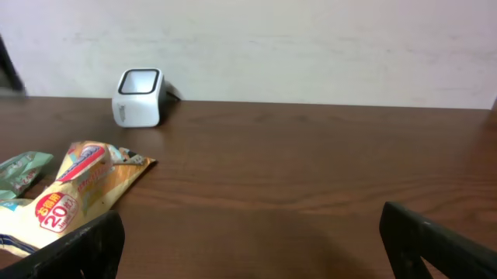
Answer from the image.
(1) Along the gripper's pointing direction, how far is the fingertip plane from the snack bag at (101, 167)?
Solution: Something like 19.2 cm.
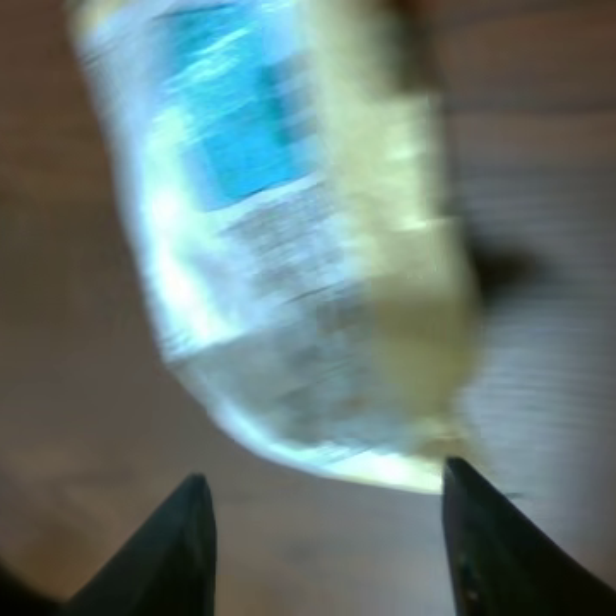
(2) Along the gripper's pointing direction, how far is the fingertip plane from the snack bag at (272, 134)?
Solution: Something like 10.3 cm.
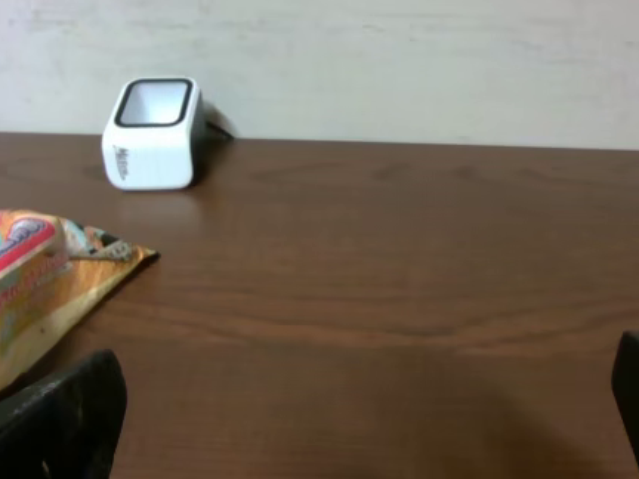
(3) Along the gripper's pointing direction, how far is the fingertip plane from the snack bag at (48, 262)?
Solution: Something like 19.1 cm.
